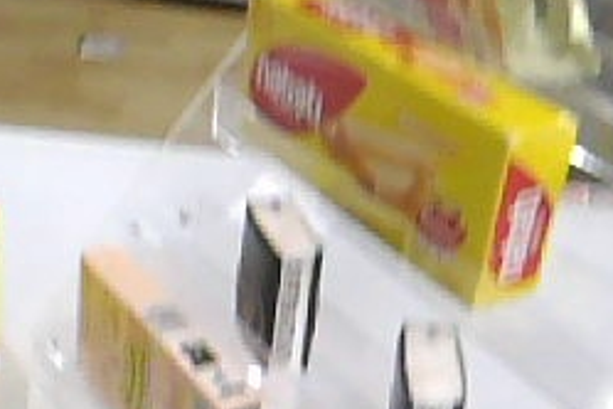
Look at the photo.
Moving the pale yellow box near 446,156 away from the photo's centre by pulling: which side is the puller on, left or right?
right

If the camera pans right, does the pale yellow box near 446,156 leave the frame later or earlier than whatever is at the centre right now?
later

